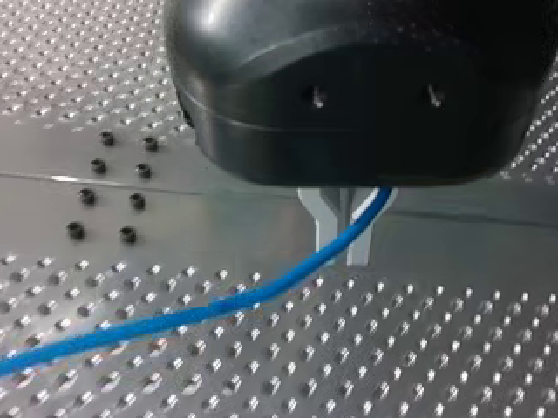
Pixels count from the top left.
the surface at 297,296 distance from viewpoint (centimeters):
31.8
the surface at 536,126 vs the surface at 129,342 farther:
surface at 536,126
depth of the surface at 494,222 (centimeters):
39.2
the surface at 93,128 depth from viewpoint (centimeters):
40.0
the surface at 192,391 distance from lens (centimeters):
26.7
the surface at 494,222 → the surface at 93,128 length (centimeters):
30.6
